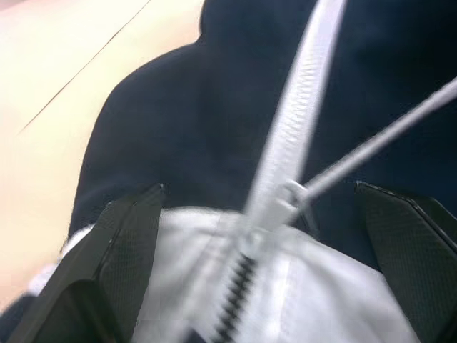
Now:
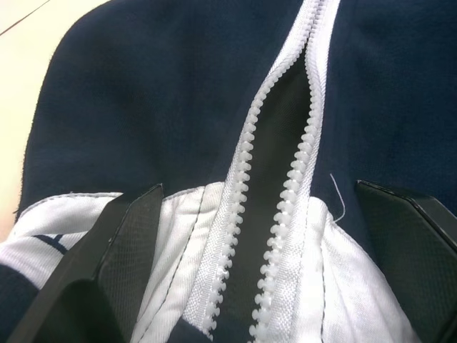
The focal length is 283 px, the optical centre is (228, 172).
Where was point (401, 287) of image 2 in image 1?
on the gripper
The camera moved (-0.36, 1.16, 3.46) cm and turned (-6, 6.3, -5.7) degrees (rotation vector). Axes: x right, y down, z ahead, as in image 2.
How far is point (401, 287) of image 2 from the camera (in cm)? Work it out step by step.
Same point in image 1: it moves with the camera, so can't triangulate
Depth by eye ≈ 7.5 cm
